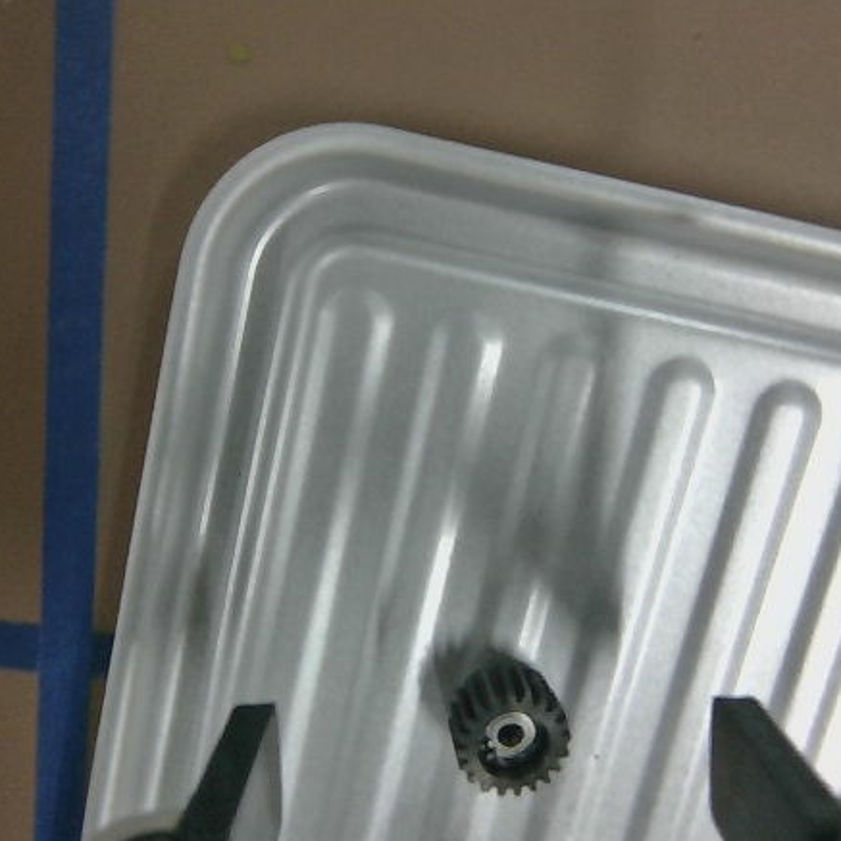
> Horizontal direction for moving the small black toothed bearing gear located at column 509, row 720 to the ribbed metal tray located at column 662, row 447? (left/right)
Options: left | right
right
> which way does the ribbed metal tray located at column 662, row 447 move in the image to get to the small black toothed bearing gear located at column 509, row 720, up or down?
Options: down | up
down
